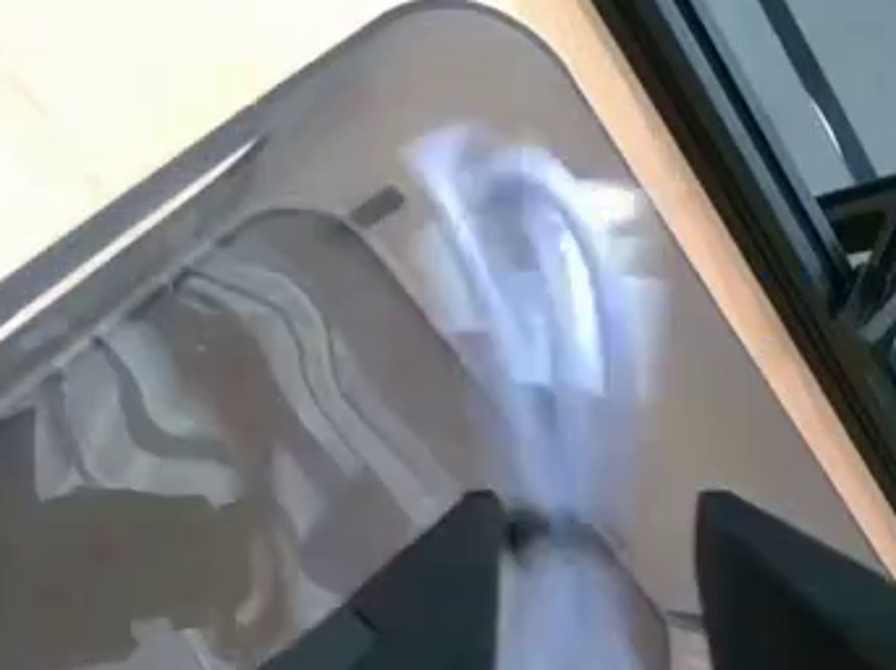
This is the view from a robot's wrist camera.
<question>Work out how far the gripper fingertips are from the grey tray at (168, 485).</question>
<answer>10.8 cm</answer>
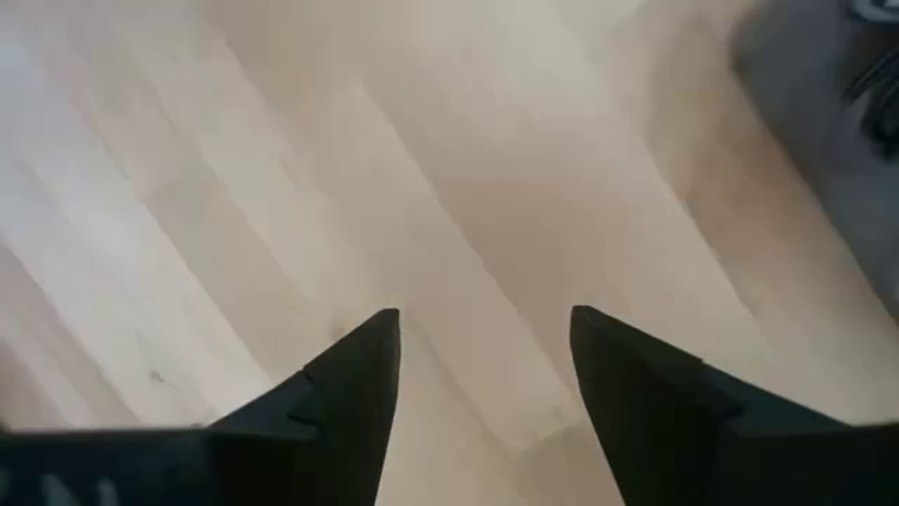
<question>Work out how far the gripper fingertips are from the grey bin at (843, 97).</question>
<answer>18.8 cm</answer>
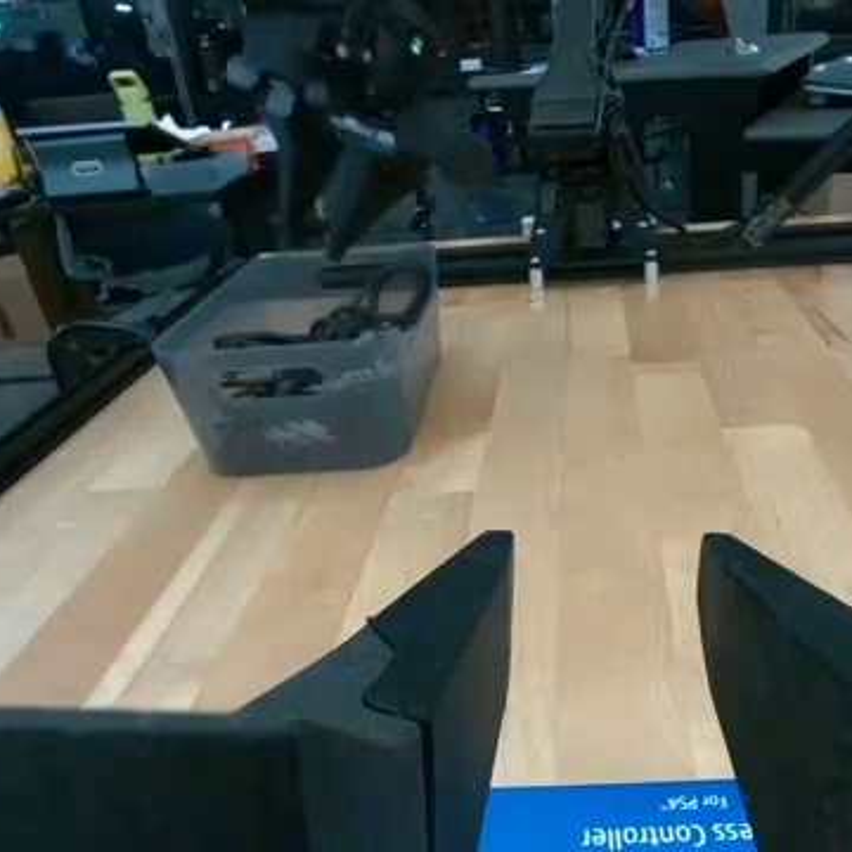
<question>Work out how far the gripper fingertips are from the bin at (299, 389).</question>
<answer>36.3 cm</answer>
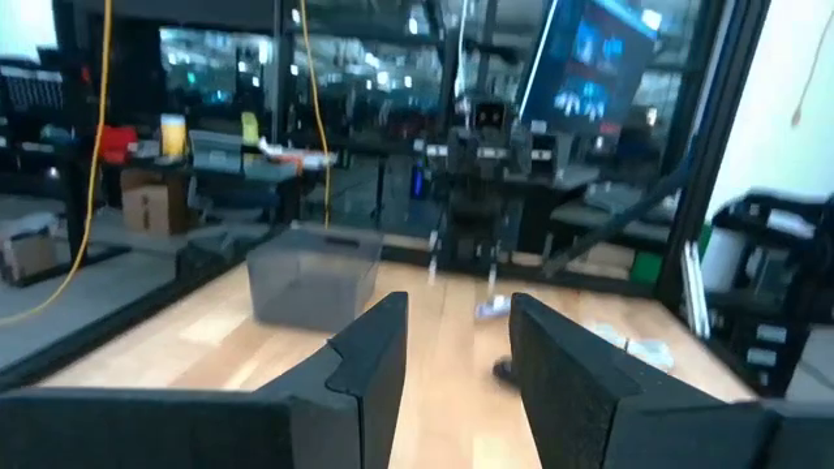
<question>Work out how far the gripper fingertips are from the grey translucent bin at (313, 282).</question>
<answer>41.4 cm</answer>
